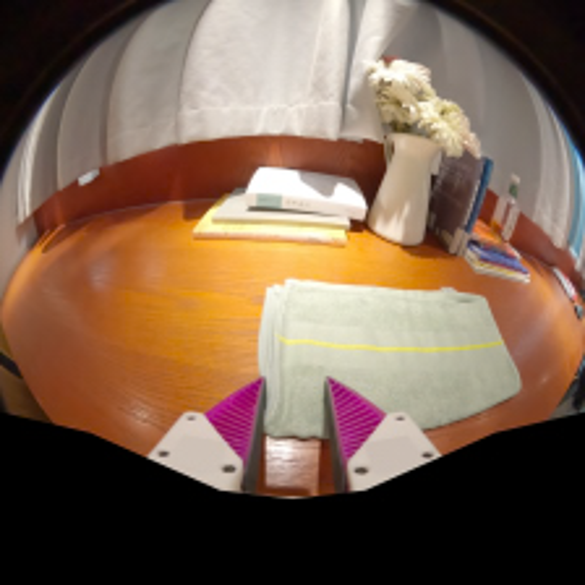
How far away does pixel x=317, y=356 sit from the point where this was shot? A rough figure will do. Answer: ~23 cm
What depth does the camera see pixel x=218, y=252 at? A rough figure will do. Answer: ~36 cm
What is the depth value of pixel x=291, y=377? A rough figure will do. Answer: ~21 cm
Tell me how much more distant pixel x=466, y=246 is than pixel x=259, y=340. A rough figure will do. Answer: ~16 cm
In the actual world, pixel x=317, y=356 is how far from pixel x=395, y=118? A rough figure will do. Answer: ~39 cm
